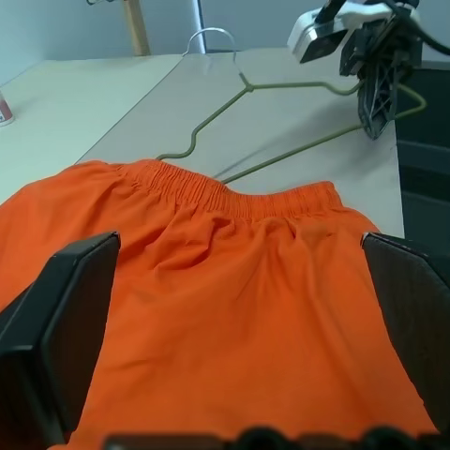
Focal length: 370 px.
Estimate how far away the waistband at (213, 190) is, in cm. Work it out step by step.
Physical size: about 19.3 cm
Endpoints: (134, 181), (341, 207)
Apparent size = sqrt((341 - 134)^2 + (207 - 181)^2) = 209 px
Distance = focal length * physical size / apparent size = 370 * 19.3 / 209 = 34.2 cm
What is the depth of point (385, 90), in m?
0.354
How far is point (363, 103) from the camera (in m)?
0.366
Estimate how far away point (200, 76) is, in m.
0.691
